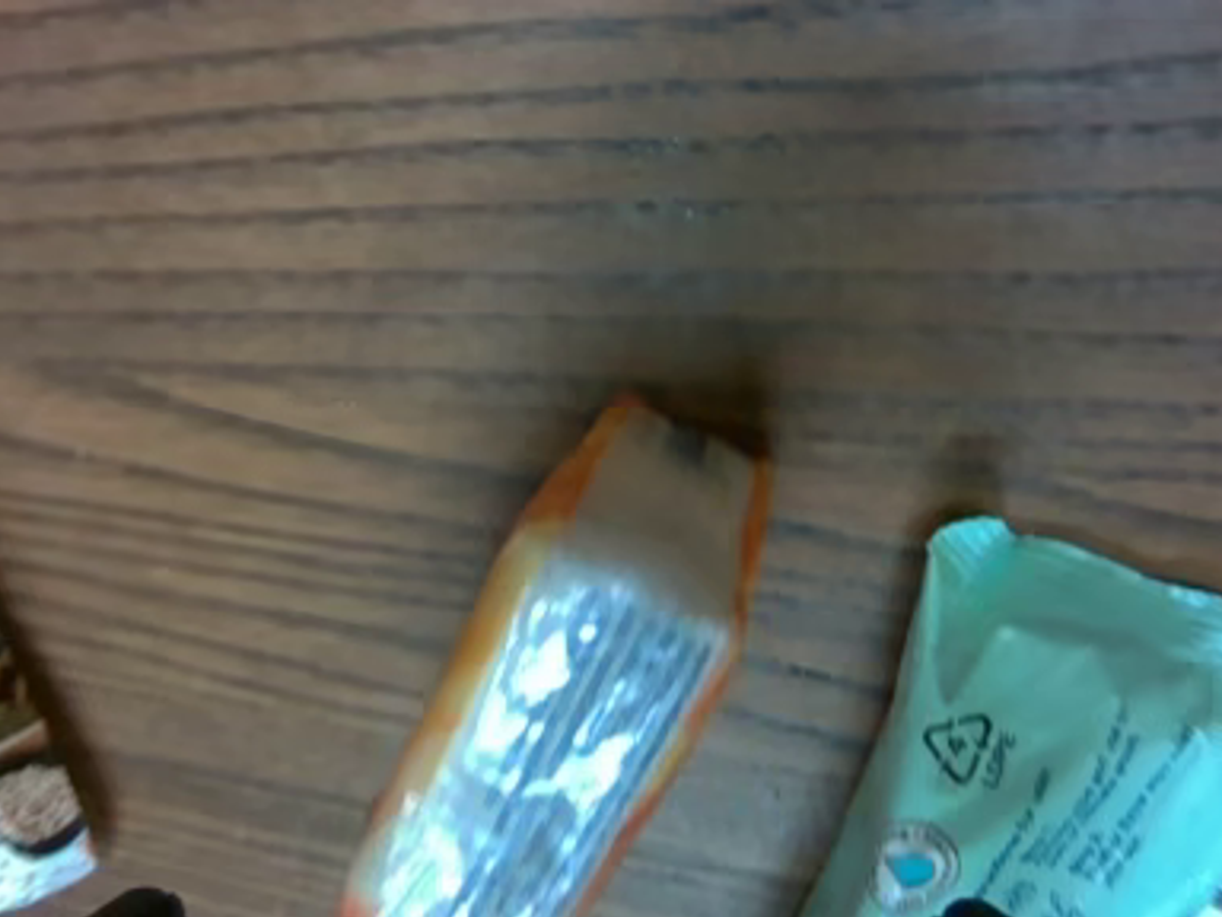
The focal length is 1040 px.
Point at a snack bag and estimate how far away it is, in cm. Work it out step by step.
Location: (580, 689)
Edges: (442, 679), (662, 786)
Apparent size = √((662 − 442)² + (786 − 679)²) = 245 px
Actual size ≈ 2.6 cm
Distance from the camera = focal length × actual size ÷ apparent size = 1040 × 2.6 ÷ 245 = 11.0 cm
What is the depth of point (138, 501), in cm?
17.1
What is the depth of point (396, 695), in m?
0.174
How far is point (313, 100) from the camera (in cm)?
14.0
